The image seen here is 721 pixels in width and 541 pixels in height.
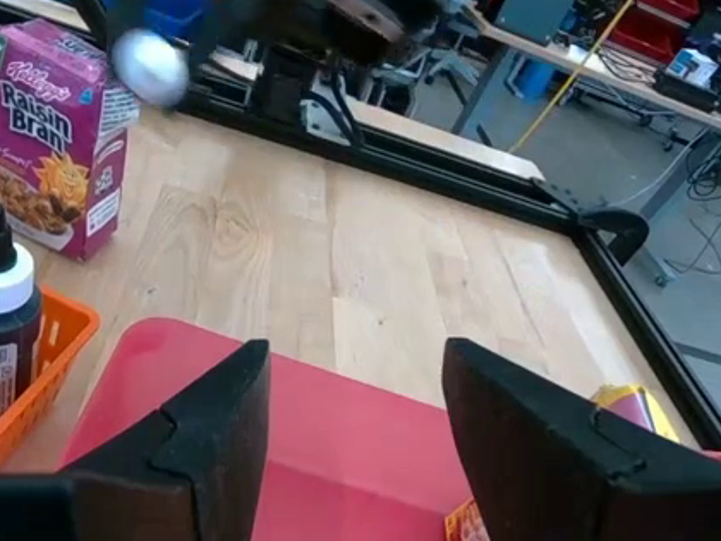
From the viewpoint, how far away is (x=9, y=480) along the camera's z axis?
1.30 inches

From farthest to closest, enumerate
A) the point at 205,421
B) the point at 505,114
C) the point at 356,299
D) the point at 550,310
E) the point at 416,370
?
the point at 505,114 → the point at 550,310 → the point at 356,299 → the point at 416,370 → the point at 205,421

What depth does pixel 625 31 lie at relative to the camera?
4.266m

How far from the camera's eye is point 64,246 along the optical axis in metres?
0.323

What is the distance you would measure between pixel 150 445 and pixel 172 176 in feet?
1.364

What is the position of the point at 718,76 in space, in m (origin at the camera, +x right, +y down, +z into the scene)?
(1.571, -0.858, 2.596)

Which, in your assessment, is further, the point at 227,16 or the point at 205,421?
the point at 227,16

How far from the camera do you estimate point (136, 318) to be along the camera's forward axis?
0.320 meters

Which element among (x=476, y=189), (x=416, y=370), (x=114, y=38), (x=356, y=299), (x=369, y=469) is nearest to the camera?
(x=114, y=38)

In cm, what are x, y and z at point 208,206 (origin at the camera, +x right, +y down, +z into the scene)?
(-12.2, -5.1, 43.2)

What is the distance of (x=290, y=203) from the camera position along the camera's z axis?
48.5 cm

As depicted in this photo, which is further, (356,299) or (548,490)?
(356,299)

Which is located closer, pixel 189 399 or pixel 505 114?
pixel 189 399

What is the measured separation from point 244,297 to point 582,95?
17.582 feet

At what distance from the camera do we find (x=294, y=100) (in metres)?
0.543

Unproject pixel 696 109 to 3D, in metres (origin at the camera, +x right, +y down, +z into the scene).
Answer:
(1.345, -0.652, 2.364)

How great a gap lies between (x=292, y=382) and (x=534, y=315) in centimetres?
30.5

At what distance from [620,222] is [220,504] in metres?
0.674

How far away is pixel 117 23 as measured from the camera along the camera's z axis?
170 mm

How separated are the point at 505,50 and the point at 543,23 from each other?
343mm

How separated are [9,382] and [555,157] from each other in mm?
3622

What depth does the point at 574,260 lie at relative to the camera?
0.622 metres

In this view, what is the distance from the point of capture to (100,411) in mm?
203
